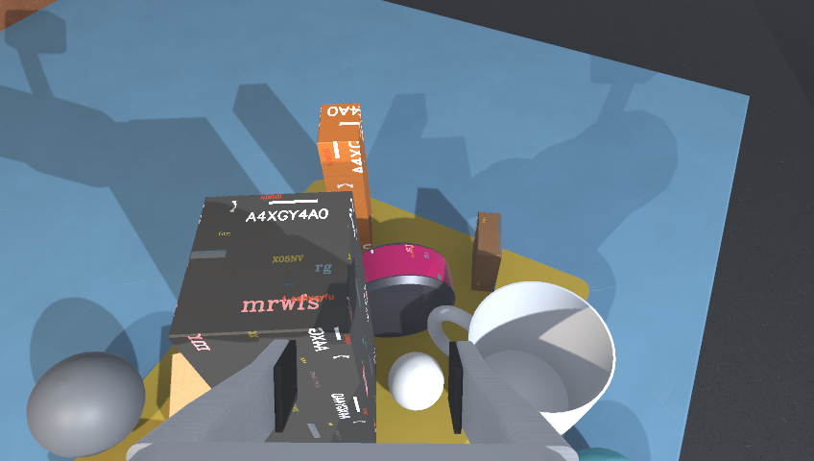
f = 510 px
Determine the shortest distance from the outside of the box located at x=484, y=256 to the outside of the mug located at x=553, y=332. About 1.9 inches.
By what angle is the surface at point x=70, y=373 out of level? About 13 deg.
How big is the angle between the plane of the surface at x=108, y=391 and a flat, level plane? About 49 deg.
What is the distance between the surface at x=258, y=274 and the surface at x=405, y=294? About 5.8 inches.
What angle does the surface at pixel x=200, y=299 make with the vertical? About 90 deg.
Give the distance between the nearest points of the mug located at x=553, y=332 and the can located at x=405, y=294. About 0.4 inches.
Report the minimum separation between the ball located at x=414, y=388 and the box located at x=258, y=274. About 0.4 inches.
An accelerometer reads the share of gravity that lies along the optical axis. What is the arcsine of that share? About 52 deg.
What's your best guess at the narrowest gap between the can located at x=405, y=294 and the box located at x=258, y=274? About 0.2 inches.
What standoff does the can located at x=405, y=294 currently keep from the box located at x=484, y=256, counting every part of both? About 0.9 inches.
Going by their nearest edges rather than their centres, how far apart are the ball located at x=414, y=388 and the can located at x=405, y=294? About 0.9 inches.
